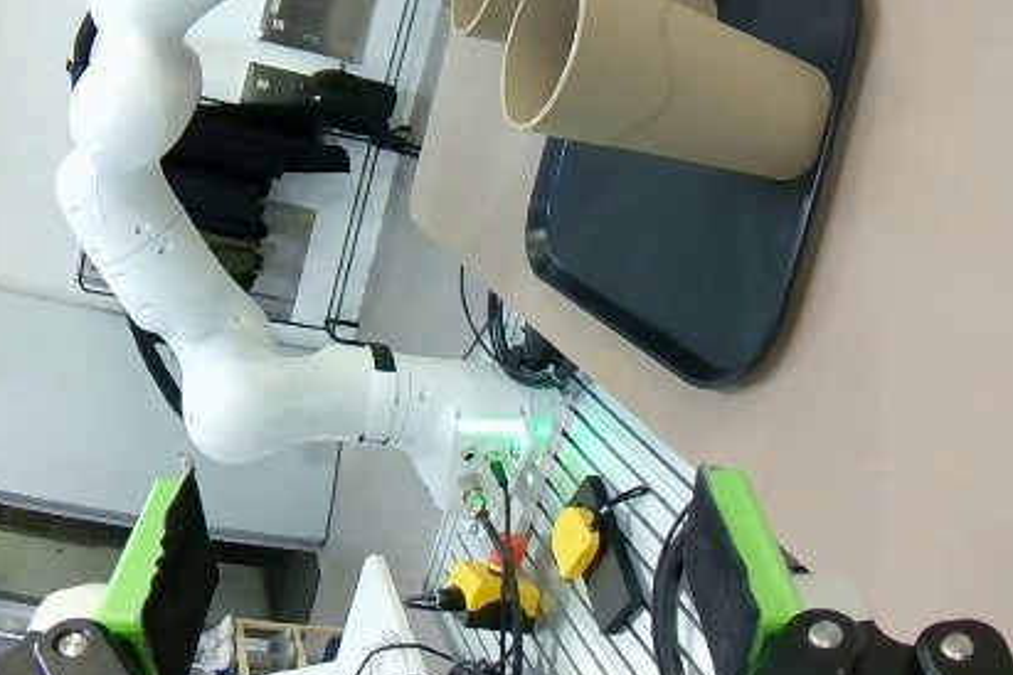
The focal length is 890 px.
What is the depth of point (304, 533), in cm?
457.2
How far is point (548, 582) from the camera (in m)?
0.888
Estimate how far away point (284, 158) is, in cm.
396.2
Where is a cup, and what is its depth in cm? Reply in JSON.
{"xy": [614, 65], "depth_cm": 38.2}
